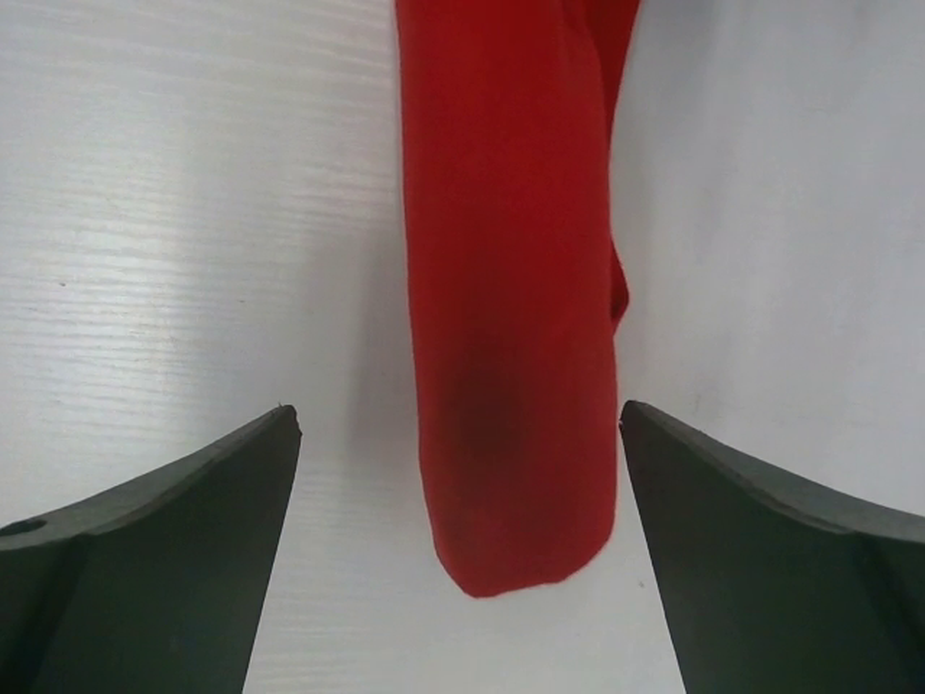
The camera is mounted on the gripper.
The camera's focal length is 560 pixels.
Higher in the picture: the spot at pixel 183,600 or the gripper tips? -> the gripper tips
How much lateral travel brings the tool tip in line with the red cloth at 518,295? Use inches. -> 0.7 inches right
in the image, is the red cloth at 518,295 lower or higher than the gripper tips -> higher
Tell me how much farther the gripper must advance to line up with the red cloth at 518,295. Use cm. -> 4.3 centimeters
